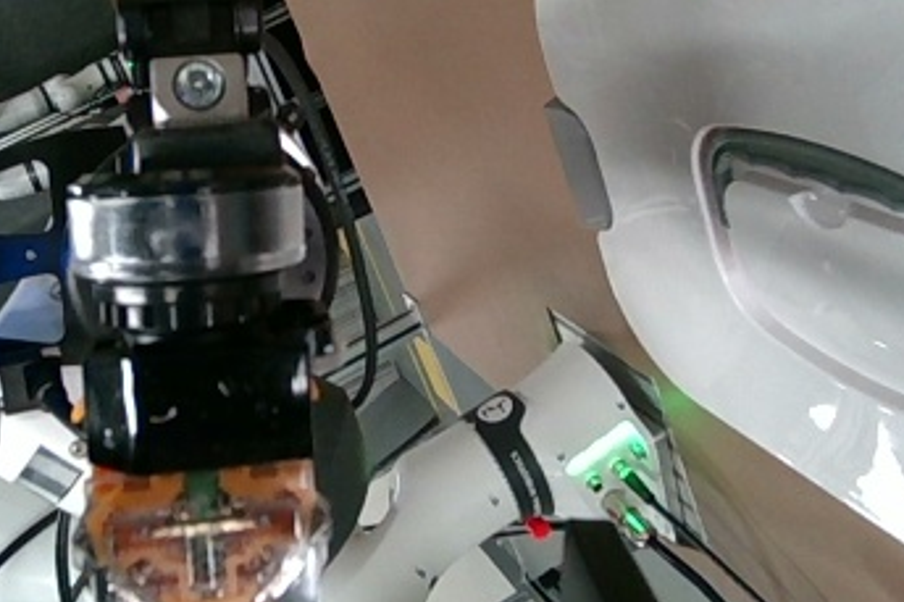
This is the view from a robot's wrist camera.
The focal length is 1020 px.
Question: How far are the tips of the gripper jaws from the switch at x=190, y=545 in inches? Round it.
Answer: 4

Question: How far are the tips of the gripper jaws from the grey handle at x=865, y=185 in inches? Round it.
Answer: 9

